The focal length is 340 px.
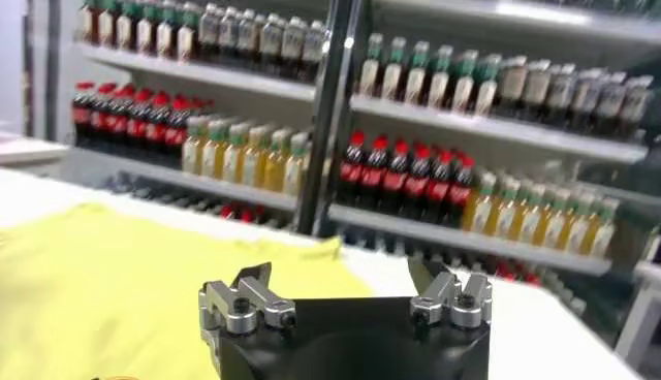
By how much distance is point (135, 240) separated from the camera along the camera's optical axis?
0.398m

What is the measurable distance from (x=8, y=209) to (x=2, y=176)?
0.141 metres

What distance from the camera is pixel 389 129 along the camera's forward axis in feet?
2.799

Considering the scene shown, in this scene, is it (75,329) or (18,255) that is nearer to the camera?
(75,329)

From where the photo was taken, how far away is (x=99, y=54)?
79.3 cm

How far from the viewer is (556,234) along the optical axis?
685 millimetres

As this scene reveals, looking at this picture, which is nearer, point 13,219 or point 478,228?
point 13,219

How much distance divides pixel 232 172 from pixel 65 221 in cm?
34.8

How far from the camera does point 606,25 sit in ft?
2.159

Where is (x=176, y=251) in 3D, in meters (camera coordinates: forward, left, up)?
(0.389, 0.180, -0.065)

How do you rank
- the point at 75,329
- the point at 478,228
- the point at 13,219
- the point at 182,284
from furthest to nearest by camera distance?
the point at 478,228 → the point at 13,219 → the point at 182,284 → the point at 75,329

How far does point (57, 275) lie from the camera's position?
0.321 meters

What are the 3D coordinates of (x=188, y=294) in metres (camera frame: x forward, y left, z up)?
(0.322, 0.138, -0.095)

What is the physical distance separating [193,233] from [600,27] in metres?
0.819

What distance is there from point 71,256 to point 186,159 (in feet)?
1.426

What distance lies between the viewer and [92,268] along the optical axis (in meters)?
0.338

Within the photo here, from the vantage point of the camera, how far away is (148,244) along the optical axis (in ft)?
1.296

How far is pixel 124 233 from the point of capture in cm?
40.7

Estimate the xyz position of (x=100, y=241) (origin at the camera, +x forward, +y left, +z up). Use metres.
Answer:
(0.385, 0.265, -0.053)

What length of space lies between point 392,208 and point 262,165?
0.961ft

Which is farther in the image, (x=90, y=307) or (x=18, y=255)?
(x=18, y=255)

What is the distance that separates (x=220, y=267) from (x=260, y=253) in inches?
2.14

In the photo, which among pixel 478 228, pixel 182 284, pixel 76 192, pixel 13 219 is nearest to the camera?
pixel 182 284
